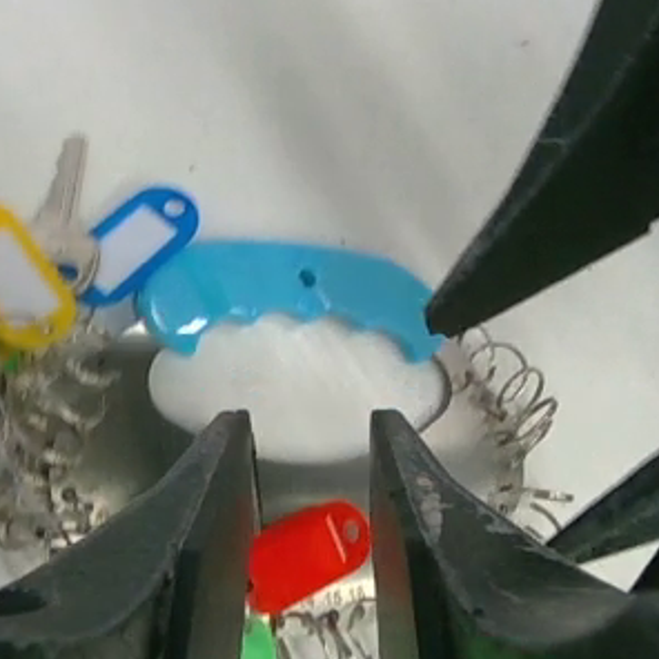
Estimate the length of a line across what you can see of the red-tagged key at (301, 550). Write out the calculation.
Actual size ≈ 2.2 cm
Edges: (284, 520), (322, 588)
Size in pixels = √((322 - 284)² + (588 - 520)²) = 78 px
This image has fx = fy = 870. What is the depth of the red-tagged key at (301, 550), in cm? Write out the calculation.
Depth = focal length × actual size / size in pixels = 870 × 2.2 / 78 = 24.5 cm
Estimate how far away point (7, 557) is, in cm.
21.7
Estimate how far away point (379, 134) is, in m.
0.329
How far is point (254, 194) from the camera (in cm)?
29.0
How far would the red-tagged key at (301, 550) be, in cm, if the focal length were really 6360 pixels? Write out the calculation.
Depth = focal length × actual size / size in pixels = 6360 × 2.2 / 78 = 179.4 cm
